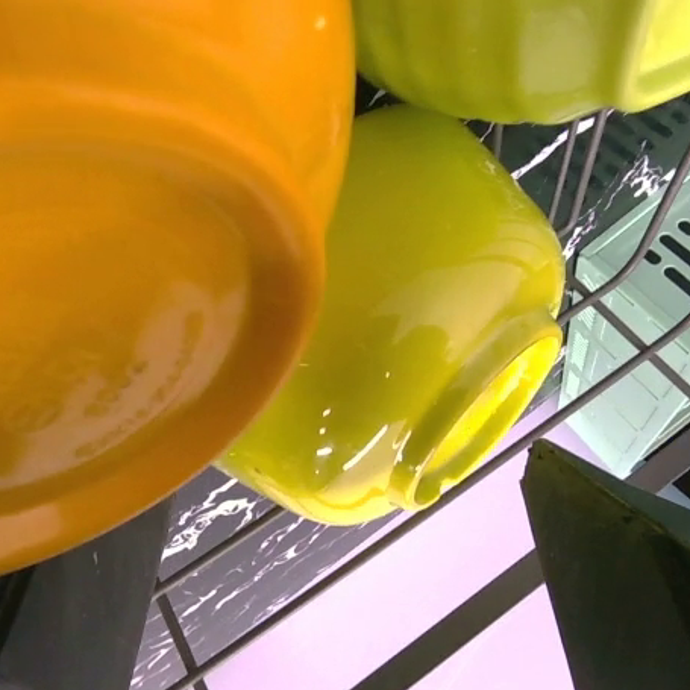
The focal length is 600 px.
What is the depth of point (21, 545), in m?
0.065
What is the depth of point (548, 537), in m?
0.130
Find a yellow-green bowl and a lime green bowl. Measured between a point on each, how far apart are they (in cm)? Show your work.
Yellow-green bowl: pixel (434, 345), depth ≈ 11.6 cm
Lime green bowl: pixel (508, 61), depth ≈ 8.9 cm
Difference across the image ≈ 4.3 cm
Depth difference = 11.6 − 8.9 = 2.7 cm
Distance = √(difference across the image² + depth difference²) = √(4.3² + 2.7²) = 5.1 cm
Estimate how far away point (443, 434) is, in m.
0.121
